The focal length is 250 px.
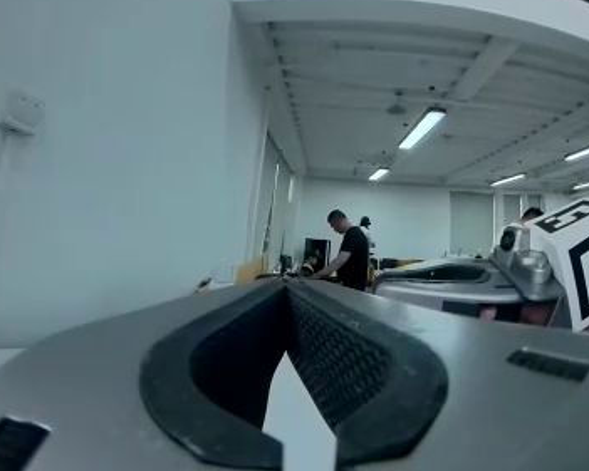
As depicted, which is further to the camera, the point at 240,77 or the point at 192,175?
the point at 240,77

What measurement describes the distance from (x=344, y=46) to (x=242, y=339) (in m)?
2.432

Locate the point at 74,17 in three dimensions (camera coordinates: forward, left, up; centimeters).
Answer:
(33.8, 55.8, 49.9)

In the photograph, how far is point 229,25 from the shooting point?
3.788 ft

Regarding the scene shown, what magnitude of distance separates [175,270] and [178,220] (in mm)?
243

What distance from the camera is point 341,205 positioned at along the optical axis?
17.772 ft

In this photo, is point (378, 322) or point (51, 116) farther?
point (51, 116)

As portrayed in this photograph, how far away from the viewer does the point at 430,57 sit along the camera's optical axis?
177.8 centimetres

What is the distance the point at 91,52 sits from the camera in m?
0.436

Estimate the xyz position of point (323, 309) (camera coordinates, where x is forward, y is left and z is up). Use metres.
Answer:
(0.096, -0.010, -0.027)

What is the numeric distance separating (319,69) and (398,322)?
2.707 m

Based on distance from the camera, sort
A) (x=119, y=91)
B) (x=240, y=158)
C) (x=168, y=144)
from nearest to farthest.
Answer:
1. (x=119, y=91)
2. (x=168, y=144)
3. (x=240, y=158)

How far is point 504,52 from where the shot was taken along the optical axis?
1.300 meters

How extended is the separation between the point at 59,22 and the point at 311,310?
779 mm

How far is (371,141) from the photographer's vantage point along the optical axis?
3.993 metres

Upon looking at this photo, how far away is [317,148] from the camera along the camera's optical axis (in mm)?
4661

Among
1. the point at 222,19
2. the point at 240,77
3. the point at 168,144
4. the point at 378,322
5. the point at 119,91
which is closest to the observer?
the point at 378,322

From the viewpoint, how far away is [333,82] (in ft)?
7.945

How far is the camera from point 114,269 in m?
0.756

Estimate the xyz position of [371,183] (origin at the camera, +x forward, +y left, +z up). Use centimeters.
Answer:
(533.8, -169.2, 107.8)

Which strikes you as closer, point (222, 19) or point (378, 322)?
point (378, 322)

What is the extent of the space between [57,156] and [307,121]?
11.559ft

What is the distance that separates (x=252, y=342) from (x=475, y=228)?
6.586 metres
